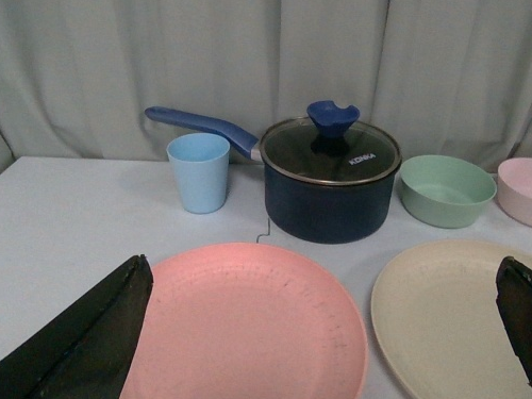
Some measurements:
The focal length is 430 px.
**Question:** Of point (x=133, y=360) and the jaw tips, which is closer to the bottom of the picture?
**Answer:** point (x=133, y=360)

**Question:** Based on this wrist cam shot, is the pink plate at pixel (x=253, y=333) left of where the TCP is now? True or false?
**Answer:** true

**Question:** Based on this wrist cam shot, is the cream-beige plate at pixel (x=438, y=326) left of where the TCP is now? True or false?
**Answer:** false

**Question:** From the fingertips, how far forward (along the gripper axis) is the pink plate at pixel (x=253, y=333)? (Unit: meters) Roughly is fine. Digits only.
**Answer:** 0.19

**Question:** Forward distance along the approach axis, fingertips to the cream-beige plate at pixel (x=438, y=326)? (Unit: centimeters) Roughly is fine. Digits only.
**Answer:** 19

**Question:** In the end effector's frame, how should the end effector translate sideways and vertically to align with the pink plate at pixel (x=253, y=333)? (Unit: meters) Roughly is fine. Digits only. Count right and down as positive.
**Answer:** (-0.03, 0.26)

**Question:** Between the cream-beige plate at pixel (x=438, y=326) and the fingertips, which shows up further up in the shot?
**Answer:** the fingertips

